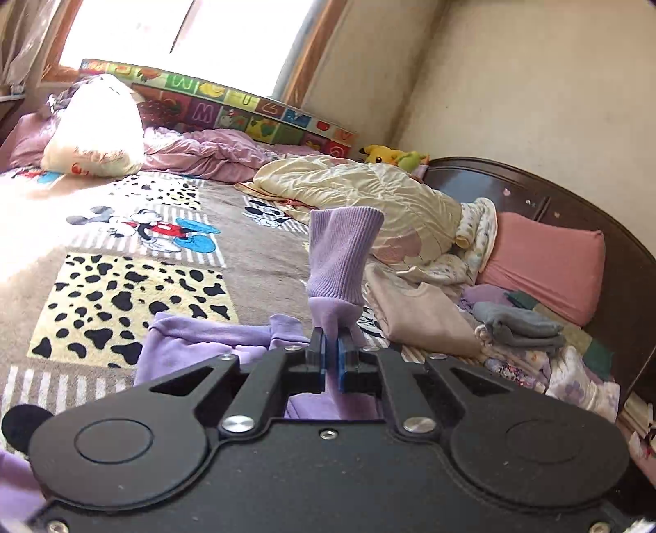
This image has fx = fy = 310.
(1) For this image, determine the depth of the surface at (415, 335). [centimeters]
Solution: 56.0 centimeters
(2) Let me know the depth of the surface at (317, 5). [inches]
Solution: 52.0 inches
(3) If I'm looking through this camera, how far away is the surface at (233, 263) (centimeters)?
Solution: 59.9 centimeters
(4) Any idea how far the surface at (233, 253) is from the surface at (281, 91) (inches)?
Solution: 53.2 inches
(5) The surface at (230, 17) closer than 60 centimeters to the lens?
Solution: No
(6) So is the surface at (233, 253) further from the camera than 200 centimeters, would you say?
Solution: No
